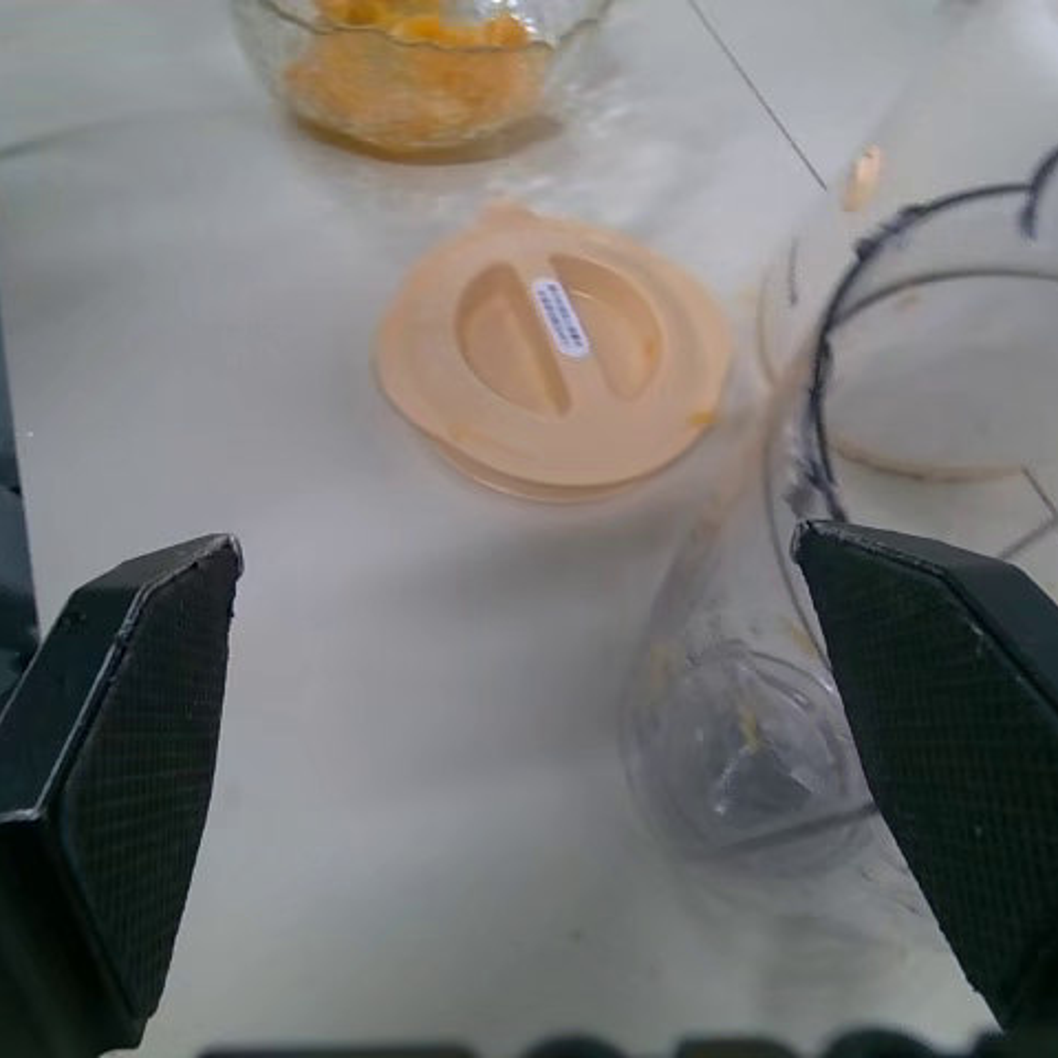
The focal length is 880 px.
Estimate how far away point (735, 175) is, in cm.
41.7
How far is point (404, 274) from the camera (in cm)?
36.4
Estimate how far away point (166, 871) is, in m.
0.074
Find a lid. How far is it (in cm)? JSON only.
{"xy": [549, 351], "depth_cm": 32.0}
